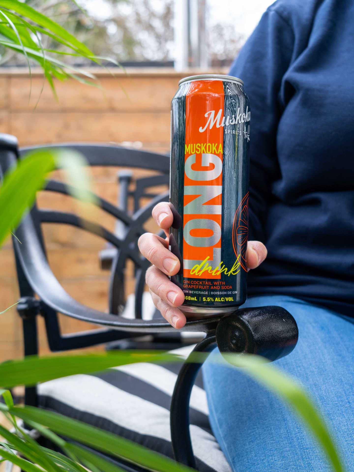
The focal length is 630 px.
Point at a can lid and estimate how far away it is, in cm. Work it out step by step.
Pixel: (211, 78)
Opposite edges: (181, 79), (242, 80)
Apparent span = √((242 - 181)² + (80 - 79)²) = 61 px
Physical span ≈ 5.2 cm
Distance from the camera = focal length · physical span / apparent span = 630 · 5.2 / 61 = 53.7 cm
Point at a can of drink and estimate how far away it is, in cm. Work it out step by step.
Pixel: (210, 193)
Opposite edges: (208, 74), (210, 314)
Apparent span = √((210 - 208)² + (314 - 74)²) = 240 px
Physical span ≈ 19.7 cm
Distance from the camera = focal length · physical span / apparent span = 630 · 19.7 / 240 = 51.7 cm
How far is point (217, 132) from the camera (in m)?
0.515
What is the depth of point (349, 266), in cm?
65.8
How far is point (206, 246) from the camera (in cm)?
51.9
